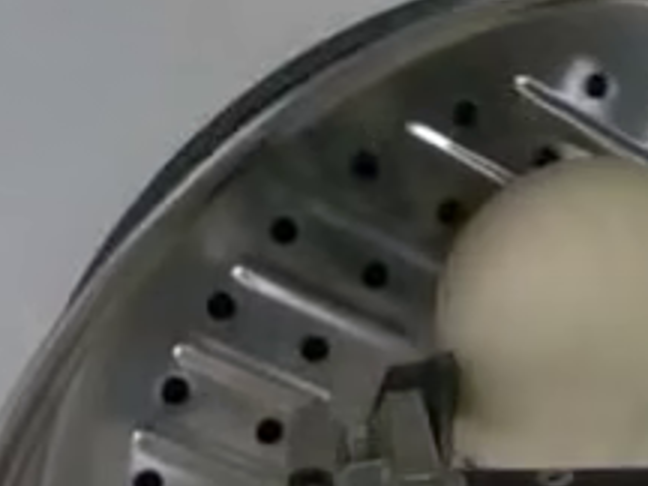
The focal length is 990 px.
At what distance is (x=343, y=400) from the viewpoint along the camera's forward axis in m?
0.256

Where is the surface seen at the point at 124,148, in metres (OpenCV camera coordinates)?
(-0.071, -0.036, 0.393)

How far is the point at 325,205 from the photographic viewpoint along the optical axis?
246 mm

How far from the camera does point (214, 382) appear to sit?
252 millimetres

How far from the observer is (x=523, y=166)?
25.0cm

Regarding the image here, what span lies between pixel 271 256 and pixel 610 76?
96 mm

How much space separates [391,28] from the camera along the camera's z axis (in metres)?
0.177

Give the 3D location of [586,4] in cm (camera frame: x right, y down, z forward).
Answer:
(6.6, -6.0, 23.9)

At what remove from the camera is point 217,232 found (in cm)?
24.4

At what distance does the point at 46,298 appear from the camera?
1.320 feet

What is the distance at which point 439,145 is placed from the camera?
246 mm

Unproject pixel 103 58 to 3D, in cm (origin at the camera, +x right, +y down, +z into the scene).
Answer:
(-7.8, -6.9, 38.7)

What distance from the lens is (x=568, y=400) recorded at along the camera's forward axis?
0.226m
